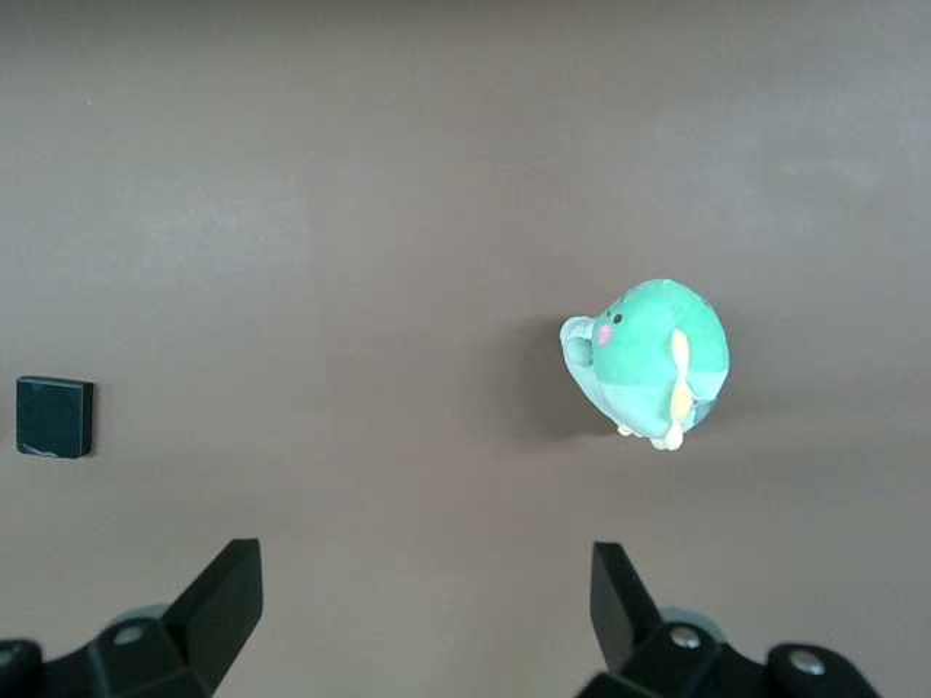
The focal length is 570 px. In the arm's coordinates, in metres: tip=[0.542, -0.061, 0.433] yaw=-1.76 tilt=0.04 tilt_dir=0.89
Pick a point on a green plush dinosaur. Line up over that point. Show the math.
Green plush dinosaur: at (649, 356)
Spot straight below the gripper: (471, 368)
Offset right in the picture ≈ 0.137 m
Offset up in the picture ≈ 0.030 m
Picture right, in the arm's axes = (cos(yaw), sin(yaw)) = (cos(-1.76), sin(-1.76)) = (-0.188, -0.982)
Picture up, in the arm's axes = (-sin(yaw), cos(yaw)) = (0.982, -0.188)
Move = offset right × picture right + offset up × picture up = 0.137 × (-0.188, -0.982) + 0.030 × (0.982, -0.188) = (0.004, -0.140) m
Target = tip + move = (0.542, -0.061) + (0.004, -0.140) = (0.546, -0.201) m
Length of the move = √(0.004² + (-0.140)²) = 0.140 m
Already lined up (within 0.02 m)? 0.140 ≥ 0.02, so no
